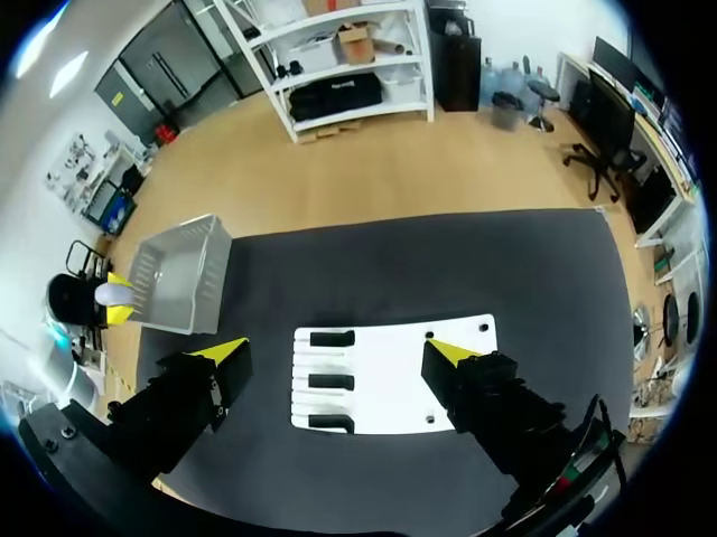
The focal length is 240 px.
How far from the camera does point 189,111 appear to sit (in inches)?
114.16

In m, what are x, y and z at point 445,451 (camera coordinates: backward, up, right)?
(-0.226, -0.265, 0.139)

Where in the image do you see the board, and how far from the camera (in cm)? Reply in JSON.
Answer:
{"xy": [391, 387], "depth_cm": 28.4}

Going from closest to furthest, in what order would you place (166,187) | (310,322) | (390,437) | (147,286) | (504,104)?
(390,437) < (310,322) < (147,286) < (504,104) < (166,187)

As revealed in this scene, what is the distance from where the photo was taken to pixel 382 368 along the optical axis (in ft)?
0.979

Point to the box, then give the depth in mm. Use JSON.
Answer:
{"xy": [178, 275], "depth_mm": 504}

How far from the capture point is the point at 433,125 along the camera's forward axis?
154.0 centimetres

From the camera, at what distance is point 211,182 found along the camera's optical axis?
196.8 cm

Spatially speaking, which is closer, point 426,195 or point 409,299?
point 409,299

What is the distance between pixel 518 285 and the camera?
29.5 cm

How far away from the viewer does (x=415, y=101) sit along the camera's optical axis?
147.0 cm

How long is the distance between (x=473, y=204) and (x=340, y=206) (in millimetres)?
798

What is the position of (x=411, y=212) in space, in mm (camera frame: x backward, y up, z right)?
(-1279, 275, 376)

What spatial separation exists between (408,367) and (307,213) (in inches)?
50.96

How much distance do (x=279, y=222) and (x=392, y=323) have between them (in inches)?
51.58

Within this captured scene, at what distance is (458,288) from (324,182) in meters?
1.373

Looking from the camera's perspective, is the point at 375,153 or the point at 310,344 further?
the point at 375,153

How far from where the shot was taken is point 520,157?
1.232m

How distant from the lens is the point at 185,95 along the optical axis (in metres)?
2.589
